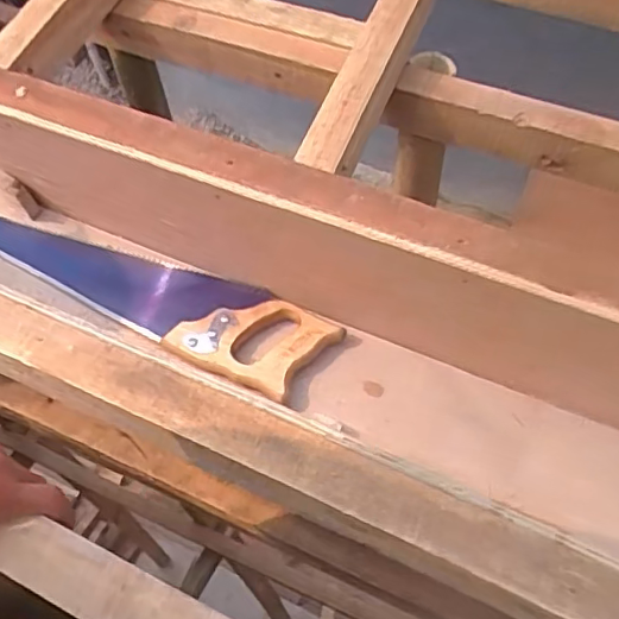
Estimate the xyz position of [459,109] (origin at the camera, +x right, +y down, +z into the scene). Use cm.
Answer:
(18.8, -25.1, 84.0)

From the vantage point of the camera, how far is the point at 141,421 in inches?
22.40

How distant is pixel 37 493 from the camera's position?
47.0 centimetres

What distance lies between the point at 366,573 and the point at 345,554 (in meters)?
0.03

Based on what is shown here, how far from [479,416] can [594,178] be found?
34.7 cm

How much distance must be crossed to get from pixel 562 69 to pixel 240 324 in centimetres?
86.8

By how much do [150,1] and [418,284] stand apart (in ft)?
1.97

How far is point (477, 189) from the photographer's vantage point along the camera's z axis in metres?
0.93

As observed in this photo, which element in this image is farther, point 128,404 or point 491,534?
point 128,404

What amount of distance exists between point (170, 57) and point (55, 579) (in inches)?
29.72

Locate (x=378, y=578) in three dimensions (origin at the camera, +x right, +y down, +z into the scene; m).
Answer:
(0.071, 0.275, 0.676)

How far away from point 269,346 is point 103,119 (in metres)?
0.32

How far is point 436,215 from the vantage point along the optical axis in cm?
67.5

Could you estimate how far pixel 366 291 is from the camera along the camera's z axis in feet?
2.48

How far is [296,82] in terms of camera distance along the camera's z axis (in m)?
0.91

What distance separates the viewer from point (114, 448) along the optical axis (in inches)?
29.90

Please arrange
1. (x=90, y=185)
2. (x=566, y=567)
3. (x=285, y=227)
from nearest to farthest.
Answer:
(x=566, y=567)
(x=285, y=227)
(x=90, y=185)

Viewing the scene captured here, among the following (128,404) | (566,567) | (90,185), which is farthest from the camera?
(90,185)

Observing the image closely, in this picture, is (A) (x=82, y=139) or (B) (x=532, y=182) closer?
(A) (x=82, y=139)

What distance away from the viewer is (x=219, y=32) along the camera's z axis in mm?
905

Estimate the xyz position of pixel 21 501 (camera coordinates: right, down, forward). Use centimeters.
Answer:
(-20.2, 13.5, 46.7)

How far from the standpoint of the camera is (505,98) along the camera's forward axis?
82.9cm

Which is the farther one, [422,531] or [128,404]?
[128,404]
